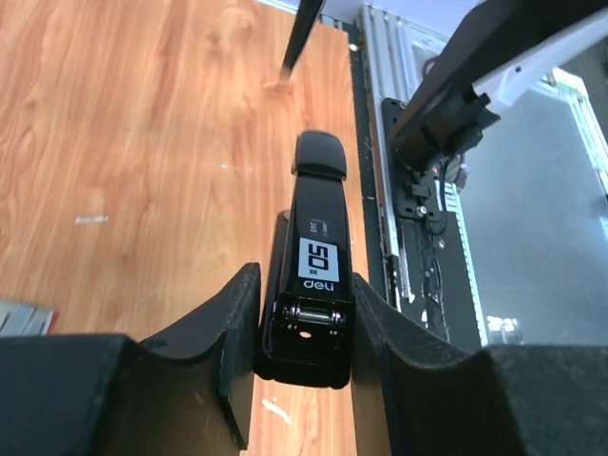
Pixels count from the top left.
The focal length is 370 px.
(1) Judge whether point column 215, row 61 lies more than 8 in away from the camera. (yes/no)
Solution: Yes
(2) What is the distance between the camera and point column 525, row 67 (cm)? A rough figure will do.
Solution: About 36 cm
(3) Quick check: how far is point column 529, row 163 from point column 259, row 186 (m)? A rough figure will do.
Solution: About 0.51 m
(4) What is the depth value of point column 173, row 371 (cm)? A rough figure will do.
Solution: About 5 cm
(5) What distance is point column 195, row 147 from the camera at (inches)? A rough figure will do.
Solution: About 16 in
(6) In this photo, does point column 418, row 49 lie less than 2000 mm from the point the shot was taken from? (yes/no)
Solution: Yes
